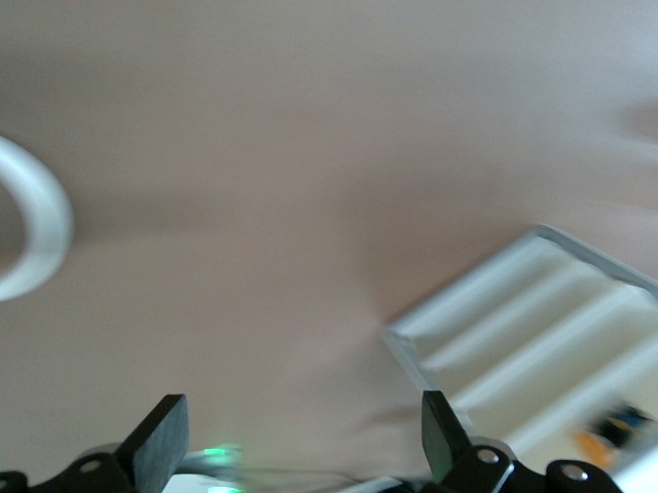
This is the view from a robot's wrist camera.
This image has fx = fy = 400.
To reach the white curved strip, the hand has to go left.
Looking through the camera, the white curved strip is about 338mm away.
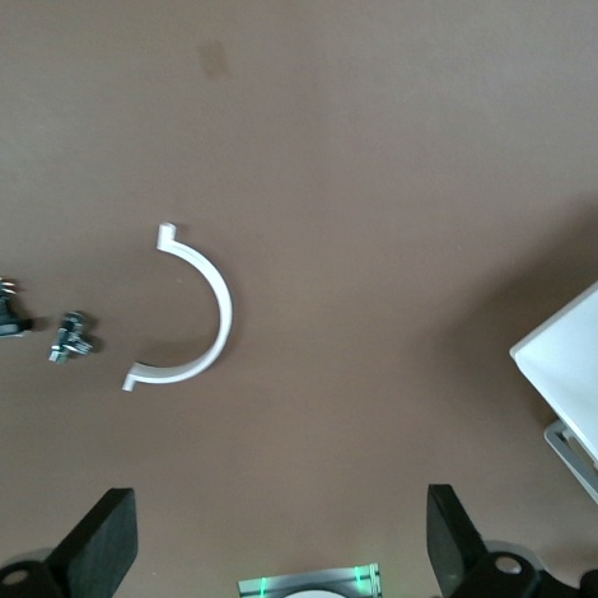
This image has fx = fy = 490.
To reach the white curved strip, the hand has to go left.
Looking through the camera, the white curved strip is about 561mm away.
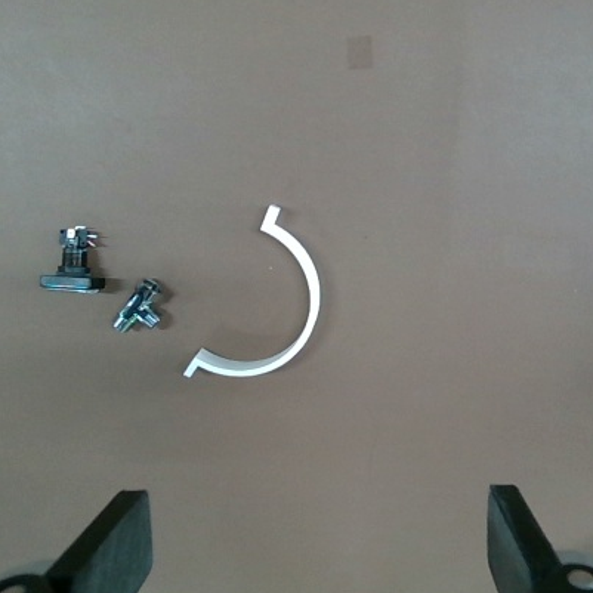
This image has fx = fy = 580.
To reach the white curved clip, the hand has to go left.
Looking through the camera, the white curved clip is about 591mm away.
